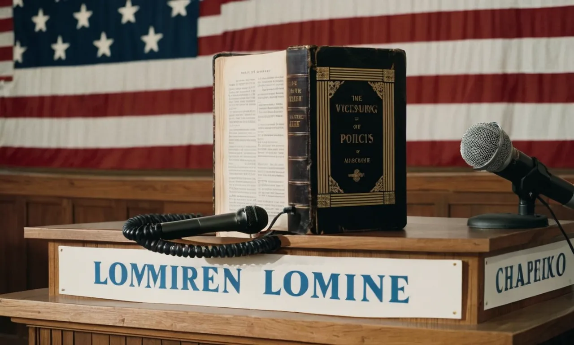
Q: How far is pixel (234, 102) to the black microphone cable near (156, 244), in m? Leave out the unit.
A: 0.24
Q: How far is the microphone stand near (524, 204) to the handheld microphone near (217, 223), in m? Leave out the unit.
A: 0.45
Q: How far is the white sign panel near (267, 283) to pixel (311, 227), in m? Leave out the unit.
A: 0.10
Q: How far is pixel (123, 295) to pixel (202, 293), in m? Leave out the unit.
A: 0.13
Q: Report the depth value at the black microphone cable near (156, 244). (in m) Leave out the unit.
A: 1.53
